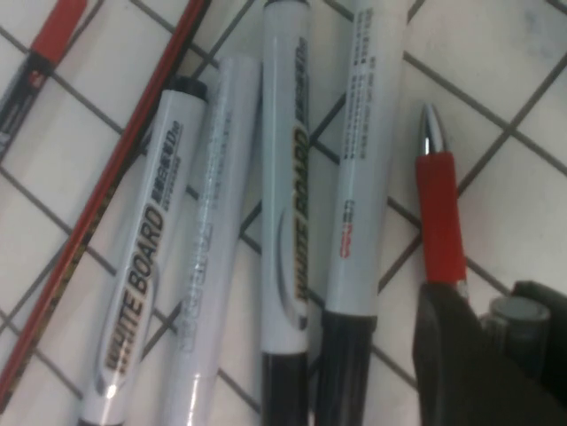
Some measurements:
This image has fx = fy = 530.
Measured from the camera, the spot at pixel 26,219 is 19.8 cm away.
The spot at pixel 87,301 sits 19.1 cm from the camera.
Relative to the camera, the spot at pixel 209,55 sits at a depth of 18.9 cm.
